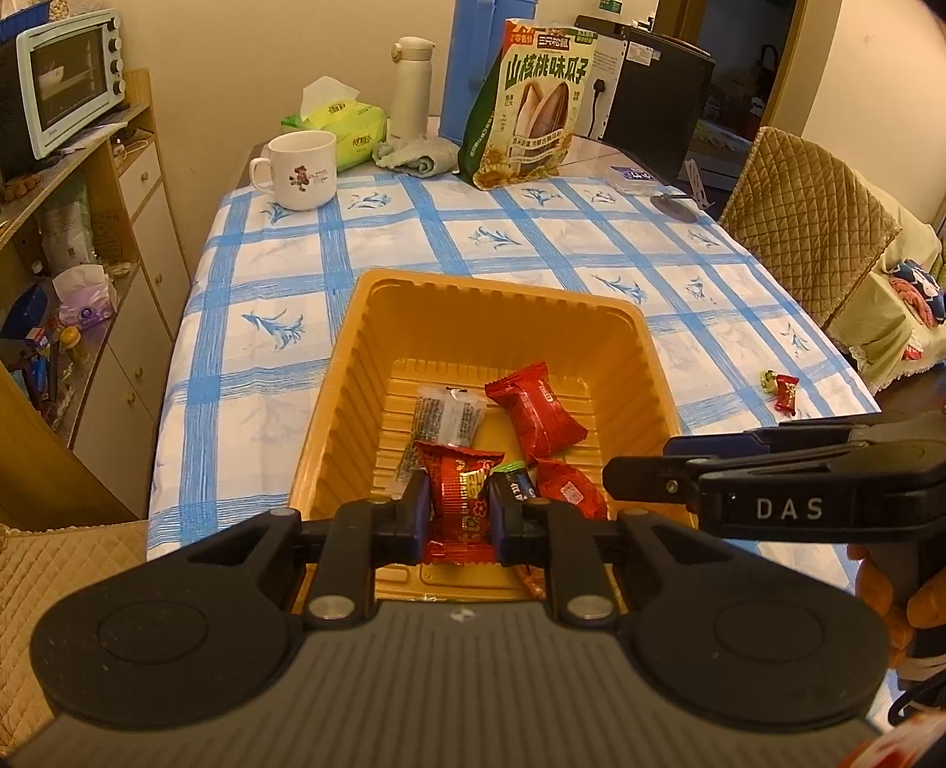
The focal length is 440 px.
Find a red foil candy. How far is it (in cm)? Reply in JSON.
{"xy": [547, 428], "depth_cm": 28.5}
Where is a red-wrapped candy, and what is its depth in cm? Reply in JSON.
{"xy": [560, 481], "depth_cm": 25.0}
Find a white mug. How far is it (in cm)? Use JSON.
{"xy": [300, 161], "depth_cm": 43.2}
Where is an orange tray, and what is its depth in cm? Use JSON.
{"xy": [412, 329], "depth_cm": 32.7}
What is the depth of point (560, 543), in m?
0.09
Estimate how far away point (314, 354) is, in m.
0.34
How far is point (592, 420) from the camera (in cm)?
32.2
